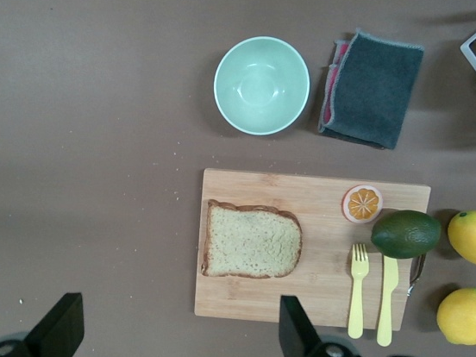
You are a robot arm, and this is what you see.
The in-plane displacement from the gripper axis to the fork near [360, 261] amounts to 24.2cm right and 9.6cm down.
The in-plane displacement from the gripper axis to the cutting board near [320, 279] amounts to 18.9cm right and 13.1cm down.
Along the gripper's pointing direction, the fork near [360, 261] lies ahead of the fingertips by 31.6cm.
